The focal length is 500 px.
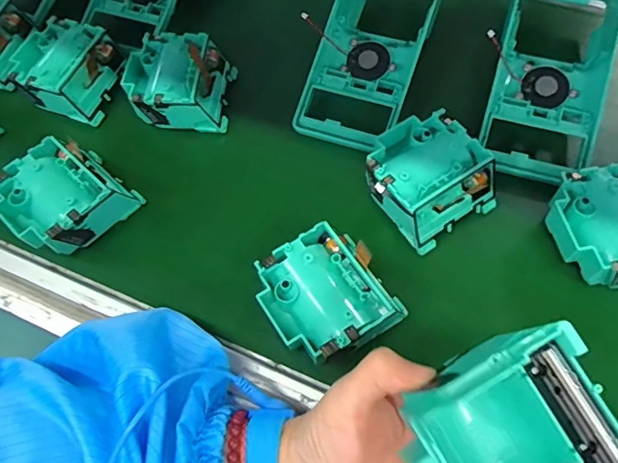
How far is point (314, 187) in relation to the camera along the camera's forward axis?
1.299ft

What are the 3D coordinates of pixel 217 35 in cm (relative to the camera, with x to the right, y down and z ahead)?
(-8.5, -18.1, 45.6)

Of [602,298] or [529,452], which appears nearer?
[529,452]

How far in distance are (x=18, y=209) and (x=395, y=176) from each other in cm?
27.0

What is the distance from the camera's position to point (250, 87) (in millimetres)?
439

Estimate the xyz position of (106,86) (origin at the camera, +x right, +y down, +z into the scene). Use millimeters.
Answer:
(-178, -127, 431)

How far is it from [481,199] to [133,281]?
10.17 inches

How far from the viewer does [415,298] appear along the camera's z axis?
338 mm

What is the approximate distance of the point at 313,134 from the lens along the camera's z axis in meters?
0.40

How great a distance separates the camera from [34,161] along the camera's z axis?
36.1 centimetres

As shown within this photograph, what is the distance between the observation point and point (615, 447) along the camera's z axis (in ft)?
0.62

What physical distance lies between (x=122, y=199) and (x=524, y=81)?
0.32m

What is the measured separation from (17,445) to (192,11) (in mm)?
386

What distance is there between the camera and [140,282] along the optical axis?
0.36m

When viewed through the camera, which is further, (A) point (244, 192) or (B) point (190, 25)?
(B) point (190, 25)

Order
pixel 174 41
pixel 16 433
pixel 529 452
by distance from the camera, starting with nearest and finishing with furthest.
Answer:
pixel 529 452
pixel 16 433
pixel 174 41

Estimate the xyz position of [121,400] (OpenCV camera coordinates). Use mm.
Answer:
(-90, 81, 238)

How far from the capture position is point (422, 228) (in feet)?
1.13

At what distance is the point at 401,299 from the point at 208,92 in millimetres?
228

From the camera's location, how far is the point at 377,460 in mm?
247

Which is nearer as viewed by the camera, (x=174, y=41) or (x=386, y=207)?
(x=386, y=207)

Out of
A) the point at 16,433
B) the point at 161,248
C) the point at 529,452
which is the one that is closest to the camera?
the point at 529,452

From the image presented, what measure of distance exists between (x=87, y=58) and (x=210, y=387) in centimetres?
29.7
